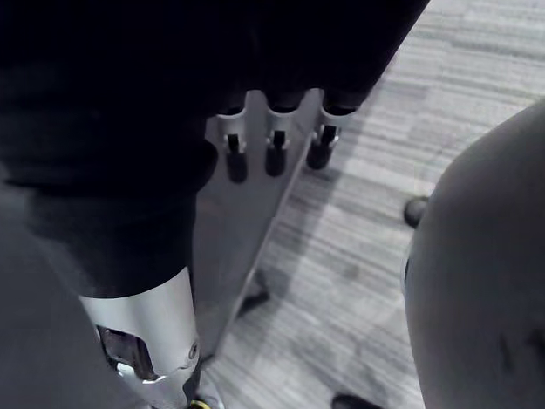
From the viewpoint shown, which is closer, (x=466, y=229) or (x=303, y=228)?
(x=466, y=229)

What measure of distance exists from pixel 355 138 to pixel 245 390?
68.6 cm

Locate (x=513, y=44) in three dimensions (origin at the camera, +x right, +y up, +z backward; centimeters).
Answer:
(44.9, 29.8, -50.3)

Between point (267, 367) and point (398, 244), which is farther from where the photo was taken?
point (267, 367)

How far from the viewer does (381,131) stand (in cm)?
59.0

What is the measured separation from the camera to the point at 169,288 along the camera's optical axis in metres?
0.065

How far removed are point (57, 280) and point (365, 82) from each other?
0.196 m

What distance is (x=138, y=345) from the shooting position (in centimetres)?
6.3

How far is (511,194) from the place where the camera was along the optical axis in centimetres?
10.9

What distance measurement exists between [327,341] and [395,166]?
0.416m

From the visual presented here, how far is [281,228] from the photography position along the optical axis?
2.207 ft

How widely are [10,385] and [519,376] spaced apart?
10.34 inches

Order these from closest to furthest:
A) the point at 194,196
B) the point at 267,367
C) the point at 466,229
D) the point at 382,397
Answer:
the point at 194,196 < the point at 466,229 < the point at 382,397 < the point at 267,367

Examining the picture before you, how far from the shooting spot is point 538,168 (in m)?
0.103

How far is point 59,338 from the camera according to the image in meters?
0.170

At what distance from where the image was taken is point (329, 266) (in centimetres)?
61.1

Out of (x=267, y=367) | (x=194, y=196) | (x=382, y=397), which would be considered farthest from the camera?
(x=267, y=367)

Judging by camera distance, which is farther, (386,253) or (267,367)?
(267,367)

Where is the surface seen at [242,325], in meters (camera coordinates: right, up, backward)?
(-0.079, -0.323, -0.693)

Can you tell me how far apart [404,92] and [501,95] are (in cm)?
16.8

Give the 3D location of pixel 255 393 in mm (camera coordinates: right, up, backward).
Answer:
(-42, -481, -656)

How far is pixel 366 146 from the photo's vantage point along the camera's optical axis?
1.975 feet

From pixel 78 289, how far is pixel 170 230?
2.7cm
